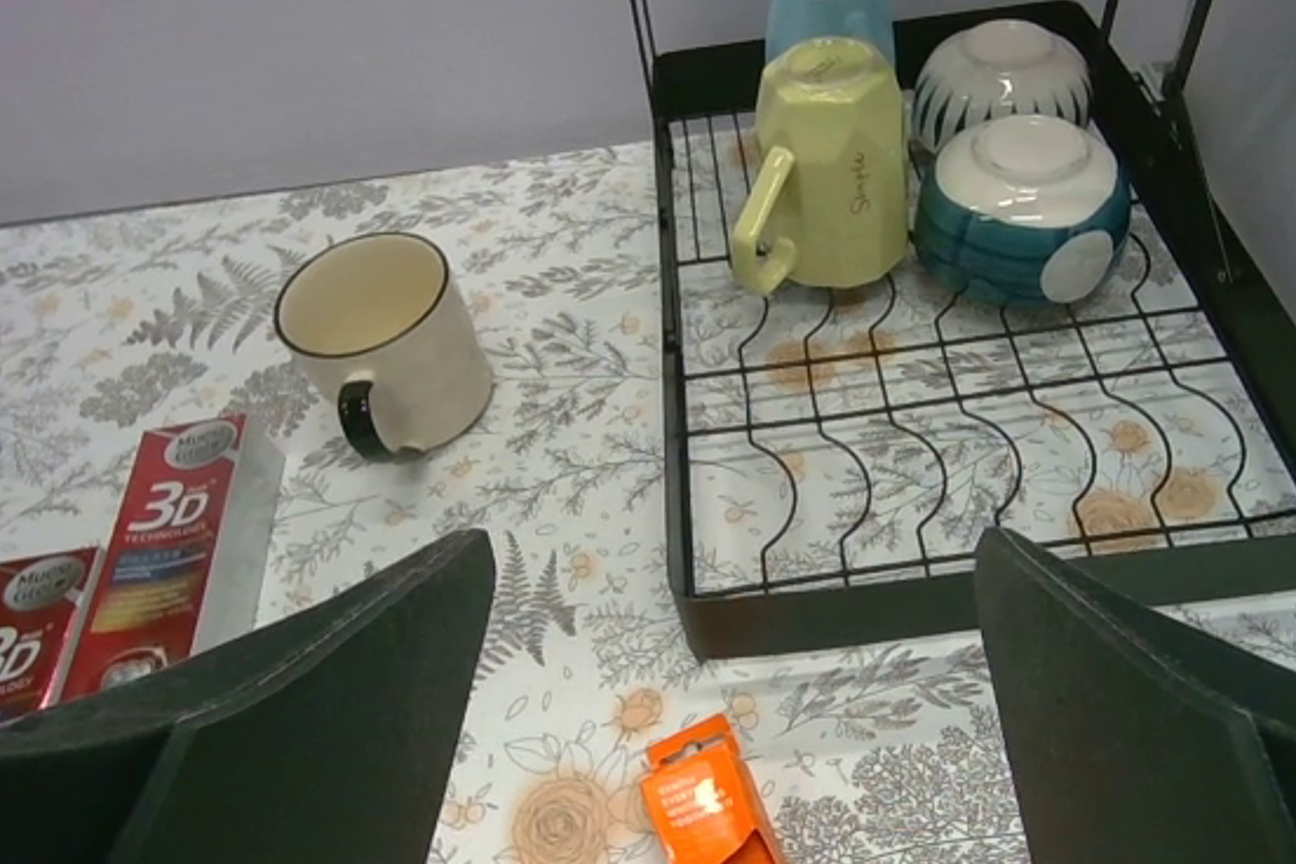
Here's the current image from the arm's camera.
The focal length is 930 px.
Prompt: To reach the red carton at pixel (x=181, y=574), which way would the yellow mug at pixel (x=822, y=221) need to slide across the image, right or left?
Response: left

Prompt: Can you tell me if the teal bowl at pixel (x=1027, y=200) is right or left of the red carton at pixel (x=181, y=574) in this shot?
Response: right

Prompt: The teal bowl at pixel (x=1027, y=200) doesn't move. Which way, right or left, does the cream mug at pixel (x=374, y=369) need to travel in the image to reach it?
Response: right

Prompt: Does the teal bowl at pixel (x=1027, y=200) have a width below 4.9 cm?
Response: nope

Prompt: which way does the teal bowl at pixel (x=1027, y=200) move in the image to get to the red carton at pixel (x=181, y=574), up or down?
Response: down

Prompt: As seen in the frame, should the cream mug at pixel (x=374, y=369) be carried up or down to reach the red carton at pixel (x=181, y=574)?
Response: down

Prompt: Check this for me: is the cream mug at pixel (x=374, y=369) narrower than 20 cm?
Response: yep

